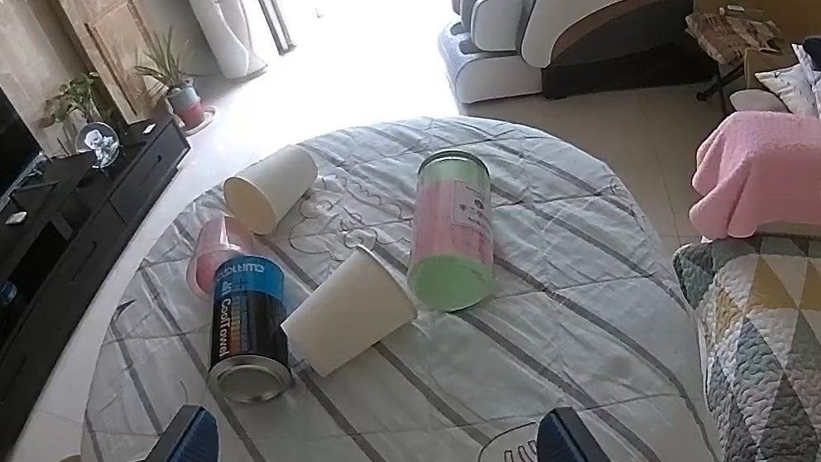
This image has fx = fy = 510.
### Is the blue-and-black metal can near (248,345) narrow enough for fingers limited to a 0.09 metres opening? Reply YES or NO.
YES

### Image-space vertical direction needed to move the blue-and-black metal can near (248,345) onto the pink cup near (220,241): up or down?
up

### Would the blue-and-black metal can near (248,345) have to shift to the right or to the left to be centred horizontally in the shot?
right

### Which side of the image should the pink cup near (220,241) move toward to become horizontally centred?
right

